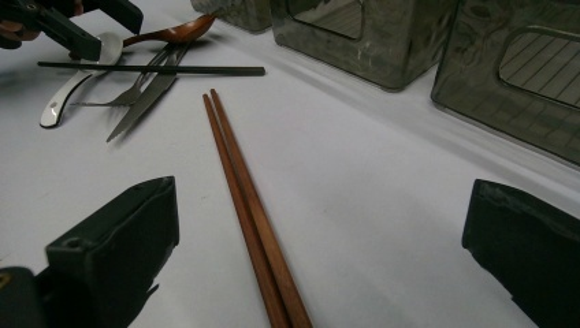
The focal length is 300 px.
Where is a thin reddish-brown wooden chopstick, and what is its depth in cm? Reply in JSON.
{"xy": [289, 290], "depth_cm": 13.1}
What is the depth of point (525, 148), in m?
0.170
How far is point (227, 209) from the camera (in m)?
0.169
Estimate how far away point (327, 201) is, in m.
0.163
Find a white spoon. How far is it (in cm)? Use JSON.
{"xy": [111, 43], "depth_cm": 31.6}
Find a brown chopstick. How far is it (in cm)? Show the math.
Pixel: (244, 194)
Opposite edges: (239, 217), (263, 207)
Apparent size = √((263 - 239)² + (217 - 207)²) = 26 px
Physical size ≈ 1.4 cm
Distance from the camera = focal length · physical size / apparent size = 300 · 1.4 / 26 = 16.2 cm
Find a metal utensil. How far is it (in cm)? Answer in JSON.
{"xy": [126, 99], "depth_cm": 26.2}
